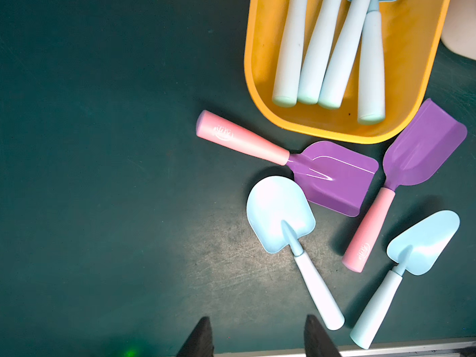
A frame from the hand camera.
Query: If you start at the purple shovel at (434, 135) and move toward the yellow box at (413, 17) in the picture, do you go down or up?
a: down
b: up
Result: b
Query: If the robot picked up the light blue shovel at (278, 211), would it need to carry it left or right to reach the yellow box at (413, 17)?
a: left
b: right
Result: b
Query: Across the image, toward the purple shovel at (434, 135), which way does the light blue shovel at (278, 211) need to go? Left or right?
a: right
b: left
Result: a
